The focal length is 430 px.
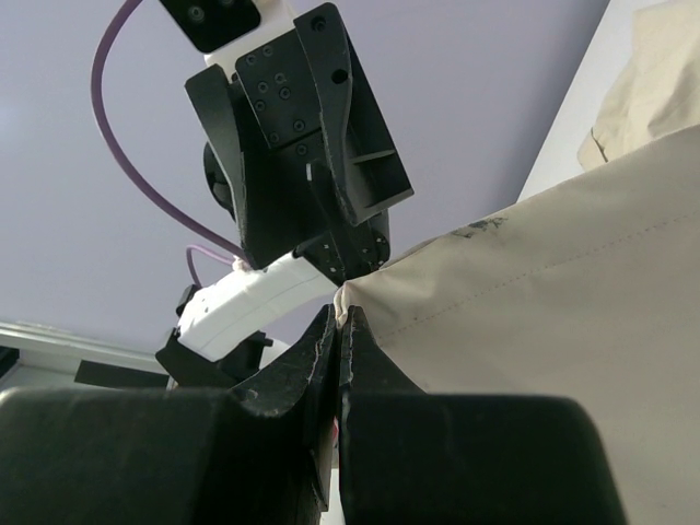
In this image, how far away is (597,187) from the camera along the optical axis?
0.605ft

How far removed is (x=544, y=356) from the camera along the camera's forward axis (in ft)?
0.589

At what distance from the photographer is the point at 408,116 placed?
0.674m

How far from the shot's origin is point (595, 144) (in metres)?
0.501

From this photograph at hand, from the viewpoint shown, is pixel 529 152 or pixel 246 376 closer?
pixel 246 376

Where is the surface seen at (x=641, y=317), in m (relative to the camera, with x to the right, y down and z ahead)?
(0.121, 0.025, 0.182)

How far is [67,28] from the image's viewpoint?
58.1 centimetres

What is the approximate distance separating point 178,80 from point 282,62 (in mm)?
492

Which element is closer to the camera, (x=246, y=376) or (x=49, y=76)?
(x=246, y=376)

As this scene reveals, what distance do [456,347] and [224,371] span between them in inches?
13.67

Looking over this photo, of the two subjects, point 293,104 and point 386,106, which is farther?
point 386,106

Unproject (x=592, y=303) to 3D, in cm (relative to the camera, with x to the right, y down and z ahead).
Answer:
(10.0, 1.8, 18.2)

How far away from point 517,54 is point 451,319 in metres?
0.602

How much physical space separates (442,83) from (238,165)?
0.550m

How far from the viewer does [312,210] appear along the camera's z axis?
23.2 centimetres

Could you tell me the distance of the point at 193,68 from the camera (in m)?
0.603

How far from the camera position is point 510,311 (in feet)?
0.590

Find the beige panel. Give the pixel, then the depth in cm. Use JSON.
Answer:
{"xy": [548, 286], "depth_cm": 18.2}
